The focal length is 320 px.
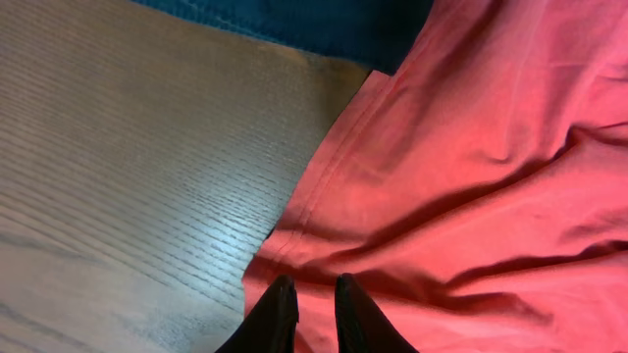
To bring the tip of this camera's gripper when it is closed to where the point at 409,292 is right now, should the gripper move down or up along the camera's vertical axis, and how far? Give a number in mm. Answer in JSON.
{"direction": "down", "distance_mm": 51}

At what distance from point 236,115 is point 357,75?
0.084 metres

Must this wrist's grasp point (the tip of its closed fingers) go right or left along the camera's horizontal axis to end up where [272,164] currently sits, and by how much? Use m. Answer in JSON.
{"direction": "left", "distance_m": 0.029}

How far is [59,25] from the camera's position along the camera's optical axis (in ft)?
0.652

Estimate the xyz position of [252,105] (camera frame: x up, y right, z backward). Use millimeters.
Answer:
(47, -42, -211)

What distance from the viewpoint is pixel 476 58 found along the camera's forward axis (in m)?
0.208

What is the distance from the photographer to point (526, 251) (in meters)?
0.230

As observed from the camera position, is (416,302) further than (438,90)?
Yes

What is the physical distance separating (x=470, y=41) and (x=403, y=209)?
0.391ft

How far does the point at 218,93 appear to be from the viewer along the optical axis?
0.209m

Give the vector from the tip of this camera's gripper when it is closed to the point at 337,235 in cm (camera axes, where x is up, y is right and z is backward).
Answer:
(-0.8, 1.5, -13.1)

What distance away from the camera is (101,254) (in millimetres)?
224

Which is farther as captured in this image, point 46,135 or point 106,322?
point 106,322

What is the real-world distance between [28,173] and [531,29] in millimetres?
347

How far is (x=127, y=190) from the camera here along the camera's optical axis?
0.712 ft

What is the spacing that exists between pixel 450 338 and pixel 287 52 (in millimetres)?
238

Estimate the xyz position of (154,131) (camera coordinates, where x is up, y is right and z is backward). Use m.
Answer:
(0.030, -0.108, -0.211)

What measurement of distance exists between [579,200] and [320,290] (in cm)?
19.6

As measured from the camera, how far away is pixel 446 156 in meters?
0.218

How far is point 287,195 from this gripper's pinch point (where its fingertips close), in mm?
130

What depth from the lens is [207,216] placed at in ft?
0.729

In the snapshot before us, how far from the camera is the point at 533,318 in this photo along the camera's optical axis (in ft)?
0.773

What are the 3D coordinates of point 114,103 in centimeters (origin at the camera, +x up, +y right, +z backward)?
(4.8, -13.3, -20.7)
